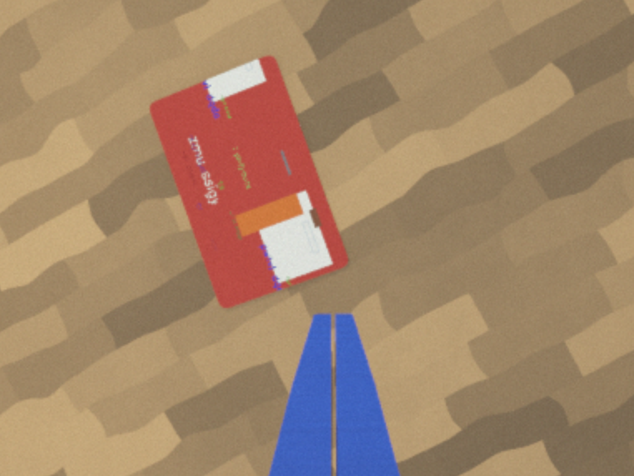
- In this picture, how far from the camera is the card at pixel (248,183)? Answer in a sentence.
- The card at pixel (248,183) is at a depth of 22.1 cm.
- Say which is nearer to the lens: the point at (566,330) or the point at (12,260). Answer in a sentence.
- Weighing the point at (566,330) against the point at (12,260) for camera distance, the nearer is the point at (566,330).
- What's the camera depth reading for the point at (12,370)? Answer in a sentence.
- The range from the camera to the point at (12,370) is 24.4 cm.
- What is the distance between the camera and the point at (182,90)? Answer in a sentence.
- From where the picture was taken, the point at (182,90) is about 22.3 cm away.
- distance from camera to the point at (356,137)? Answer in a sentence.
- The z-distance from the camera to the point at (356,137) is 21.4 cm.
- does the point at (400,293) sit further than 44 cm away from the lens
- no
